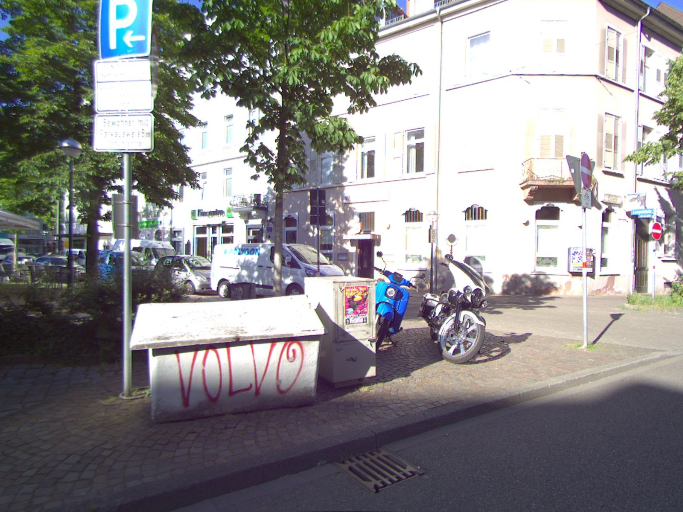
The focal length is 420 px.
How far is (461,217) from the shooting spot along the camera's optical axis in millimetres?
20103

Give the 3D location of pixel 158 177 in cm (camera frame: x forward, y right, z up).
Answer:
(1699, -731, 301)

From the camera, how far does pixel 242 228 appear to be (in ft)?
96.8

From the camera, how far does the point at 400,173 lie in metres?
22.0

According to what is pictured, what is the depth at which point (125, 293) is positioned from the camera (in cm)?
583

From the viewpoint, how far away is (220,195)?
31.0 meters

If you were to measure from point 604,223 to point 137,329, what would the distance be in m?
21.1

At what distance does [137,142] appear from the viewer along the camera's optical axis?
12.9 feet

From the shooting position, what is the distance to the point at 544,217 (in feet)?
61.8

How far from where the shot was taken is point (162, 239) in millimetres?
28978

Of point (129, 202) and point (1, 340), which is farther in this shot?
point (129, 202)

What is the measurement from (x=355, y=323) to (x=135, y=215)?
127 ft

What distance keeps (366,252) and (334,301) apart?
20.4m

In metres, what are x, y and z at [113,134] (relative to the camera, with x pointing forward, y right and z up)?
(4.05, -2.16, 1.11)

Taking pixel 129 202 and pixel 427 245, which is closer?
pixel 427 245

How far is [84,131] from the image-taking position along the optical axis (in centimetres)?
366

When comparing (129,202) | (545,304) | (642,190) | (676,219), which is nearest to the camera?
(545,304)

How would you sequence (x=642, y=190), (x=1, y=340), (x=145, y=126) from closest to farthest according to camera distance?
(x=145, y=126), (x=1, y=340), (x=642, y=190)

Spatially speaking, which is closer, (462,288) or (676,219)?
(462,288)

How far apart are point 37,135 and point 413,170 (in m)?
16.2

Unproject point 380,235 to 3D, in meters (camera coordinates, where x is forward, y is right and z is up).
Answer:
(22.67, 2.09, 1.07)

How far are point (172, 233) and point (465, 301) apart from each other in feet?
107

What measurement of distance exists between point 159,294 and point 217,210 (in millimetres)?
26288
